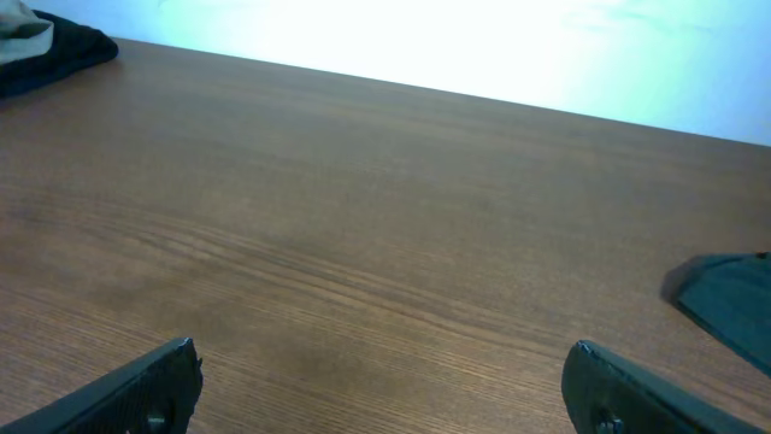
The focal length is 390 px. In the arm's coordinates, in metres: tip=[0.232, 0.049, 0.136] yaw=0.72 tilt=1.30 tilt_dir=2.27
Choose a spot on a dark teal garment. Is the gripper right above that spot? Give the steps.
Dark teal garment: pixel (724, 294)
Spot straight below the gripper: below the picture
Offset right in the picture: about 0.263 m
Offset up in the picture: about 0.135 m
Picture right, in the arm's axes = (cos(yaw), sin(yaw)) = (cos(0.72), sin(0.72)) = (0.752, 0.659)
Picture up, in the arm's axes = (-sin(yaw), cos(yaw)) = (-0.659, 0.752)
Move = offset right * picture right + offset up * picture up = 0.263 * (0.752, 0.659) + 0.135 * (-0.659, 0.752) = (0.109, 0.275) m
Target = tip + move = (0.232, 0.049) + (0.109, 0.275) = (0.341, 0.324) m
Length of the move = sqrt(0.109^2 + 0.275^2) = 0.296 m
Lined up (within 0.02 m)? 0.296 >= 0.02, so no
